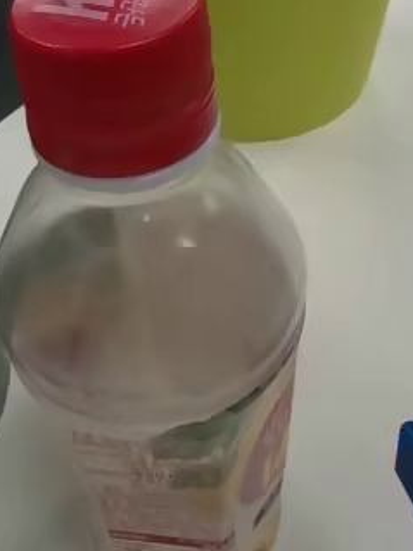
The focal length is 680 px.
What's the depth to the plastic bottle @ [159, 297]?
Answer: approximately 120 mm
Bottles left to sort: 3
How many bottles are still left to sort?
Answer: There are 3 bottles left to sort.
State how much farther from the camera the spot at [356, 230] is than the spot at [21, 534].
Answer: approximately 93 mm
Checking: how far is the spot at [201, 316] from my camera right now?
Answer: approximately 123 mm
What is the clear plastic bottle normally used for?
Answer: It is normally used for holding a drink or other liquid.
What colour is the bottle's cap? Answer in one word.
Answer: Red
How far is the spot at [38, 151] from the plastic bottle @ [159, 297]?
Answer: approximately 33 mm
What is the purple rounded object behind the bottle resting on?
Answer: The rounded object behind the bottle is lime green, not purple, and it rests on a white surface.
